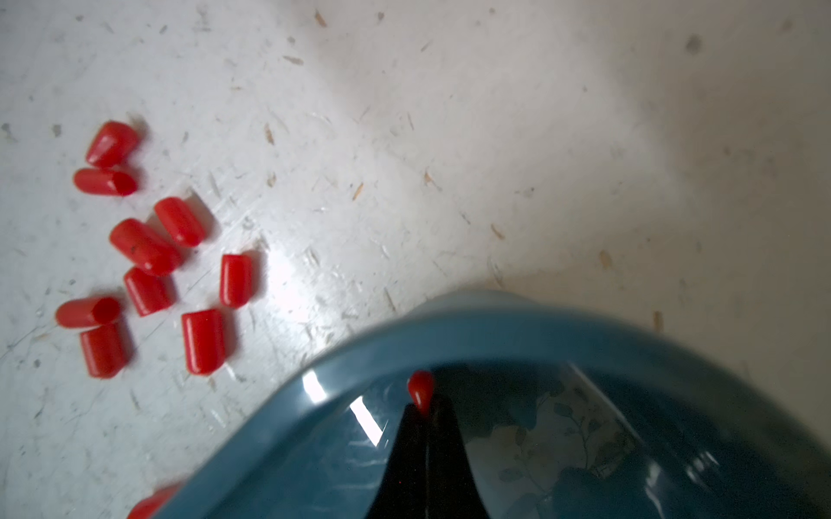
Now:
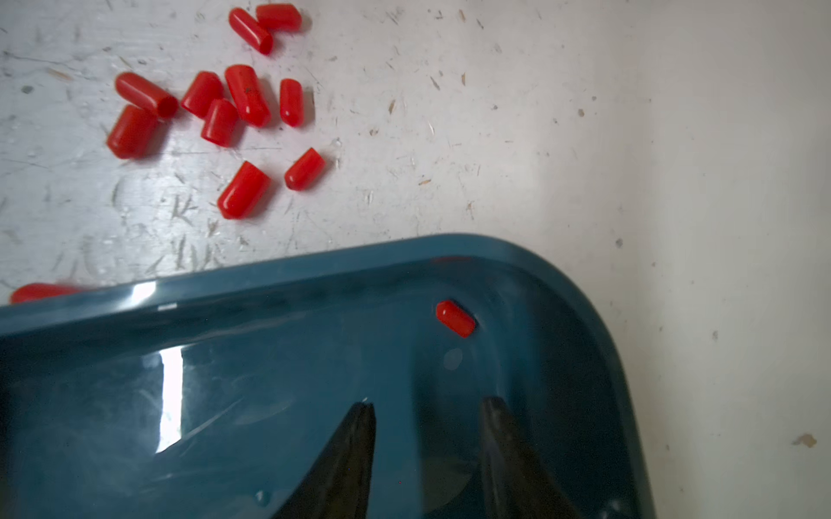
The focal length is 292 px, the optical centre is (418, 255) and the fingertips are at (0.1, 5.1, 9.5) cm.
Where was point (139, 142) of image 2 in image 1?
[112, 354]
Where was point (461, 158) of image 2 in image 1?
[380, 126]
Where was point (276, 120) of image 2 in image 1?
[184, 249]
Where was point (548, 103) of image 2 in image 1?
out of view
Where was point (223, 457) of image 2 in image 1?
out of view
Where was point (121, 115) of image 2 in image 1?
[82, 346]
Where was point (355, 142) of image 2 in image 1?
[262, 208]
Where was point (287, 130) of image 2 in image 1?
[202, 249]
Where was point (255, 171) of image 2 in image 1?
[198, 317]
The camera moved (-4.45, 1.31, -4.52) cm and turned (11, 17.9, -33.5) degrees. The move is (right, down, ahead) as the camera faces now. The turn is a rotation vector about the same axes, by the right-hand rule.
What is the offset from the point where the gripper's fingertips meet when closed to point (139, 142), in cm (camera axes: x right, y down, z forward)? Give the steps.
In image 1: (112, 354)
Lens distortion: small
With the camera's turn undone = (112, 354) rotated by (-11, -17.9, 33.5) degrees = (-235, 144)
Parallax in x = -235 - 139 = -374 px
Pixels from centre = -235 - 418 = -653 px
Depth = (focal length * move right - pixels from centre * move ahead) / parallax = (292 * (-4.45) - (-653) * (-4.52)) / (-374) = (-1299.4 - 2951.56) / (-374) = -4250.96 / (-374) = 11.4 cm
Right of the camera ~ -11.0 cm
Down from the camera ~ -4.1 cm
Offset = (right, down, depth) - fingertips = (-11.0, -4.1, 11.4) - (0.1, 5.1, 9.5) = (-11.1, -9.2, 1.9) cm
Between the fingers? no
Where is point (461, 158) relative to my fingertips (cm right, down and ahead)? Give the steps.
In image 1: (380, 126)
Lens distortion: small
With the camera's turn undone = (380, 126) rotated by (-11, -17.9, 33.5) degrees = (355, 156)
Parallax in x = 355 - 461 = -106 px
Pixels from centre = 355 - 418 = -63 px
Depth = (focal length * move right - pixels from centre * move ahead) / parallax = (292 * (-4.45) - (-63) * (-4.52)) / (-106) = (-1299.4 - 284.76) / (-106) = -1584.16 / (-106) = 14.9 cm
Right of the camera ~ 2.2 cm
Down from the camera ~ -4.6 cm
Offset = (right, down, depth) - fingertips = (2.2, -4.6, 14.9) - (0.1, 5.1, 9.5) = (2.1, -9.7, 5.4) cm
Between the fingers? no
